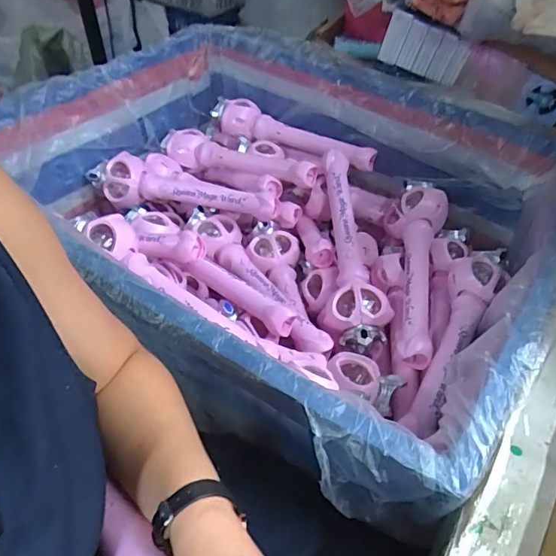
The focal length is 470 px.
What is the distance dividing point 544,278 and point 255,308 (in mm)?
384

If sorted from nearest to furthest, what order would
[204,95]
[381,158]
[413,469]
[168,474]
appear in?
[168,474], [413,469], [381,158], [204,95]

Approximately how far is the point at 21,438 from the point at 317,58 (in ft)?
2.758

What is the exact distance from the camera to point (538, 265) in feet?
1.748

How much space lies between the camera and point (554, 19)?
0.632m

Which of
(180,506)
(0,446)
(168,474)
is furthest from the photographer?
(168,474)

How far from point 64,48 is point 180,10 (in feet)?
1.941

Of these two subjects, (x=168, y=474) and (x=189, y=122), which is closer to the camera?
(x=168, y=474)

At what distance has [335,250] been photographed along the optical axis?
790 millimetres

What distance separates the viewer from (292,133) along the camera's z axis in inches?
36.77

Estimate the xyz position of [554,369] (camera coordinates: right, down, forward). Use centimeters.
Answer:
(26.4, 8.8, 44.5)

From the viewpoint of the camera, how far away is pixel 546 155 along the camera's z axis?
0.737 metres

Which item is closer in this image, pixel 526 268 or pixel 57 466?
pixel 57 466

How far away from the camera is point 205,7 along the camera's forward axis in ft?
5.925

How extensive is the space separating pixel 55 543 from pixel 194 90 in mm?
947

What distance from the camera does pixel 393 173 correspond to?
91.0 centimetres

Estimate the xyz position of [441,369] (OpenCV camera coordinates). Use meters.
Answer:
(0.214, 0.120, 0.612)

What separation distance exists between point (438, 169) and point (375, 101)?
0.540 ft

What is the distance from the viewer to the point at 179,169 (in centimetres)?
92.4

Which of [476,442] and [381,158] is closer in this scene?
[476,442]

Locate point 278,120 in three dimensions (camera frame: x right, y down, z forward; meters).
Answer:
(0.002, -0.317, 0.948)

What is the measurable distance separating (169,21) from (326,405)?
73.58 inches

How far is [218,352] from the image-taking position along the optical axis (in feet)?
1.458
